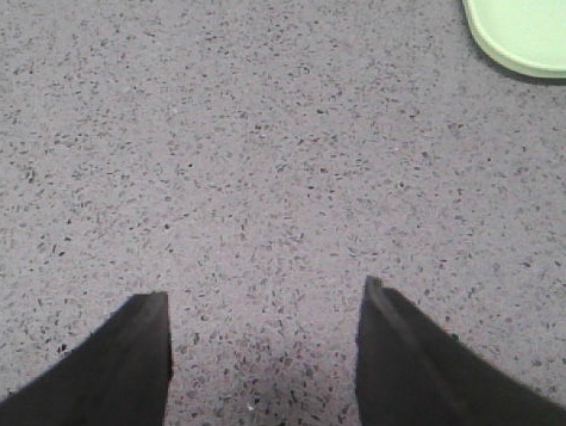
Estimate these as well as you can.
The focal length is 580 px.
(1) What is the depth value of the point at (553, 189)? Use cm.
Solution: About 26.7cm.
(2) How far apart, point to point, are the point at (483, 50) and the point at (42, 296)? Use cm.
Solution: About 24.3cm.
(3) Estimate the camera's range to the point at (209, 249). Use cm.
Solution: About 23.9cm.
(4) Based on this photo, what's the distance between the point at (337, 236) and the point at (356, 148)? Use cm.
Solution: About 4.7cm.
